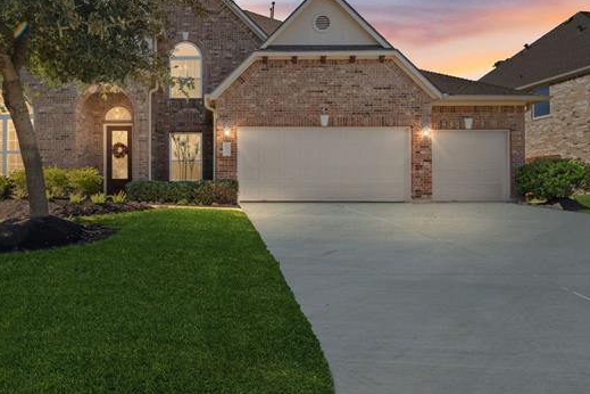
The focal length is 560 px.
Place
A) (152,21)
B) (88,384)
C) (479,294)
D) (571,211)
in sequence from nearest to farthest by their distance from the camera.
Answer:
(88,384) → (479,294) → (152,21) → (571,211)

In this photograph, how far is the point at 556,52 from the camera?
90.4 feet

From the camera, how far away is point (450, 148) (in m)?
18.4

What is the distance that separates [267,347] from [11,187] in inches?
549

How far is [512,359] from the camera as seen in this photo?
4.36 m

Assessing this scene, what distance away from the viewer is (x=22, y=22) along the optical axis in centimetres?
885

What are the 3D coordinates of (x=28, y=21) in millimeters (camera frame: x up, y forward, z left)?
(2872, 8405, 4350)

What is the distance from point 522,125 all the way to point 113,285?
1600 cm

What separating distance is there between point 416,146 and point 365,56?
3164 mm

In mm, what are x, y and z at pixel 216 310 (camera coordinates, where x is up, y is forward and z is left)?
(-1035, 5143, 747)

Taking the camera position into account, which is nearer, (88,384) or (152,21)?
(88,384)

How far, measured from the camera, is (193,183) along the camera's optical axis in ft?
53.3

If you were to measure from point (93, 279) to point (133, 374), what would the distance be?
2742 mm

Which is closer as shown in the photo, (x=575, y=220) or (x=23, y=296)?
(x=23, y=296)

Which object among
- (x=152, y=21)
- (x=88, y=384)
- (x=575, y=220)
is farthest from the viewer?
(x=575, y=220)

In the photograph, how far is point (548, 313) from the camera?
560cm

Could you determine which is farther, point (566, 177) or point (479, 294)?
point (566, 177)

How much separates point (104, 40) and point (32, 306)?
198 inches

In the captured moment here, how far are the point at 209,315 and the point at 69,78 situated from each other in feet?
25.2

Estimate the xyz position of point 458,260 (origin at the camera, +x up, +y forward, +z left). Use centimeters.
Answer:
(-84, 808, -216)

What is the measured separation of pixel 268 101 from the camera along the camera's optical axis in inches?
669

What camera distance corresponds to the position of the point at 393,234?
10.5 m

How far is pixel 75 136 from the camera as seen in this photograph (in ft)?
56.7
